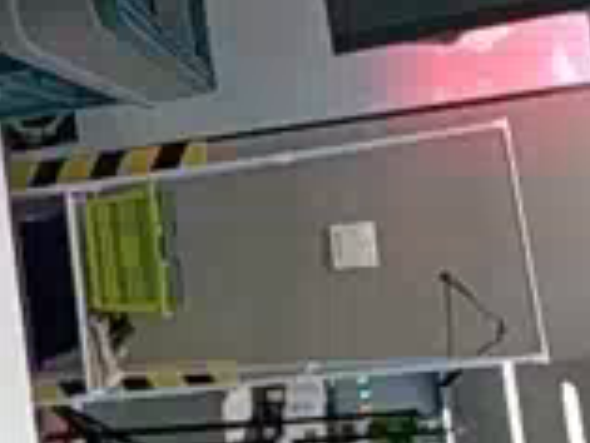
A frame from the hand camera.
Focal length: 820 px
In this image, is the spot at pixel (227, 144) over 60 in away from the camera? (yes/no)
yes
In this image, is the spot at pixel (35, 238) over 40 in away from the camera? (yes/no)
yes
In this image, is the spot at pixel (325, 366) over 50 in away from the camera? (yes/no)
yes
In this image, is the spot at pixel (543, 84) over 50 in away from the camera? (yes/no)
yes
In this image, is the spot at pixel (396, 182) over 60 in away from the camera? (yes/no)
yes
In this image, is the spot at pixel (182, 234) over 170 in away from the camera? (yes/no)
no
